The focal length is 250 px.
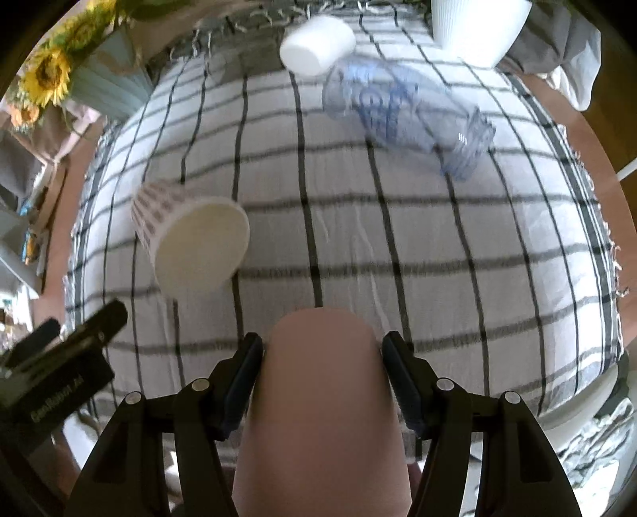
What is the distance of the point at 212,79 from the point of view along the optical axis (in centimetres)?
23.3

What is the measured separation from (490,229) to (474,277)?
4.3 cm

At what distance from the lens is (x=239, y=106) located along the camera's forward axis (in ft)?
0.691

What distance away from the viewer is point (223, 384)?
75 millimetres

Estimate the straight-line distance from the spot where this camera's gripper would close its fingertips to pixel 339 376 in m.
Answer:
0.047

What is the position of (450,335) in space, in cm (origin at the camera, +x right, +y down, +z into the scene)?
(8.8, 4.3, 14.8)

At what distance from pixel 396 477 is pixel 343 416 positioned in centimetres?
3.5

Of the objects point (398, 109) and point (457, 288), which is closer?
point (398, 109)

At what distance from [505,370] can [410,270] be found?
0.112 metres

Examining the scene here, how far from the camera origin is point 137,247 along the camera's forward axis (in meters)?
0.192

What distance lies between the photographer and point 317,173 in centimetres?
18.1

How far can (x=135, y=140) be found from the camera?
230mm

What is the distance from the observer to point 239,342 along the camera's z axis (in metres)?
0.164

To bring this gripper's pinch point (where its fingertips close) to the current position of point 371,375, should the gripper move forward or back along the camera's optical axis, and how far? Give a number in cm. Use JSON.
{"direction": "back", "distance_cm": 4.1}

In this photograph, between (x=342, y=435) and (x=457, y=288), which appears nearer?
(x=342, y=435)

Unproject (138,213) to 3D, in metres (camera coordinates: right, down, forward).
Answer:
(-0.131, -0.043, 0.135)

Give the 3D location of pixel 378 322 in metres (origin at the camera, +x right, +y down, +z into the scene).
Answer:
(0.037, 0.032, 0.156)

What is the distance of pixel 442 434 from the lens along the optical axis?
51mm

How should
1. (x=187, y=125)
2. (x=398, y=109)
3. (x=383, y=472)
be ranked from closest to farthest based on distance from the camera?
1. (x=383, y=472)
2. (x=398, y=109)
3. (x=187, y=125)

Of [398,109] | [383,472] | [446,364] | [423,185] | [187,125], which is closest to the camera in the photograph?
[383,472]

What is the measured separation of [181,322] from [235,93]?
25.5cm

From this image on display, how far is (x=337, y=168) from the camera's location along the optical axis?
18.0 centimetres

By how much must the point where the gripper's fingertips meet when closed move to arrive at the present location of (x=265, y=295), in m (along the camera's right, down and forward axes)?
(-0.041, -0.021, 0.039)

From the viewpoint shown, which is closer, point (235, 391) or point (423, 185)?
point (235, 391)

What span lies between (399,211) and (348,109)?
0.083 meters

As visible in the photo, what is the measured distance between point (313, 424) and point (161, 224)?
0.125 meters

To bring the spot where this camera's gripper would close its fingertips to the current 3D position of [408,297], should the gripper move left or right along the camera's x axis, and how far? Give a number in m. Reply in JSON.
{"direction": "right", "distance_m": 0.057}
